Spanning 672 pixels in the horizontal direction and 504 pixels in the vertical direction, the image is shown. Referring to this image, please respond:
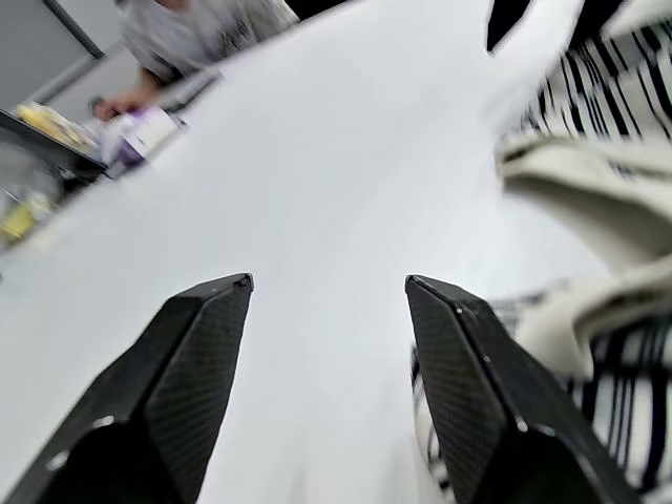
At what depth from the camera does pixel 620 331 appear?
0.376 ft

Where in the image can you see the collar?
(567, 179)

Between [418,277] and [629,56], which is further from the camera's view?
[629,56]

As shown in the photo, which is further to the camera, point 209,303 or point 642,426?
point 642,426

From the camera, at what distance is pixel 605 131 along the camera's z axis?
0.574ft

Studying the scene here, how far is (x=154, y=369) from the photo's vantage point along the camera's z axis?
5.6 centimetres

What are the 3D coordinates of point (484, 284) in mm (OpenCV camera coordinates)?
(72, 7, 156)

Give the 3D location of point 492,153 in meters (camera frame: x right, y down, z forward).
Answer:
(0.103, -0.077, 0.211)

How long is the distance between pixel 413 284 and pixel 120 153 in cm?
66.5

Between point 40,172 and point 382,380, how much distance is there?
34.39 inches

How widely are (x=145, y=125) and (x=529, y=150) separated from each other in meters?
0.636

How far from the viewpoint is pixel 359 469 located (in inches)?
5.09

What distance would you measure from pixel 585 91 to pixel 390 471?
24.1 cm

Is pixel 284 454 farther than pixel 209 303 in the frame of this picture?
Yes

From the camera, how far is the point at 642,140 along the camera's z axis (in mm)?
165

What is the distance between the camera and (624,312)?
0.115 m

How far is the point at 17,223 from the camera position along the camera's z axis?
64.6 centimetres

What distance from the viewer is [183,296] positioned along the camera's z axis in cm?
7.3
